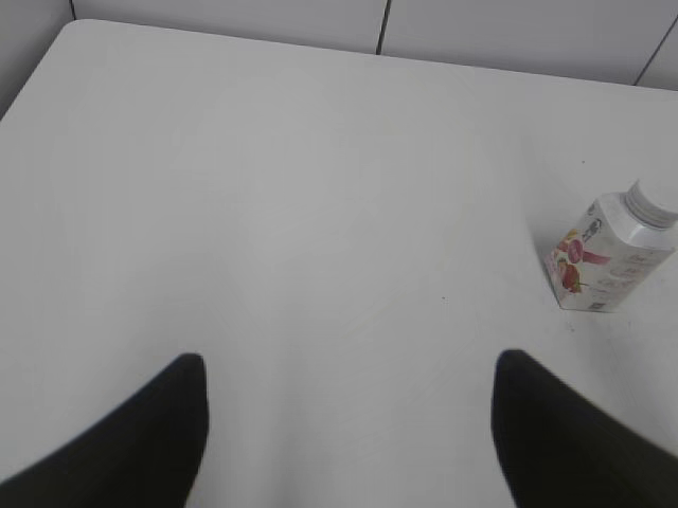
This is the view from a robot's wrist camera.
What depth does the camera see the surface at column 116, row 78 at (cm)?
It's 60.8 centimetres away.

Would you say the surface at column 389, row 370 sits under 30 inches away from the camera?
Yes

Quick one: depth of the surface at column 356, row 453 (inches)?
Maybe 13.7 inches.

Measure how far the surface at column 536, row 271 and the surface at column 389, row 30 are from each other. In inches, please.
My estimate is 16.2 inches.

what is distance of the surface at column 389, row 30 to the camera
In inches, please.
Roughly 28.4 inches.

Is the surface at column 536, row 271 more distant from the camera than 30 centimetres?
Yes

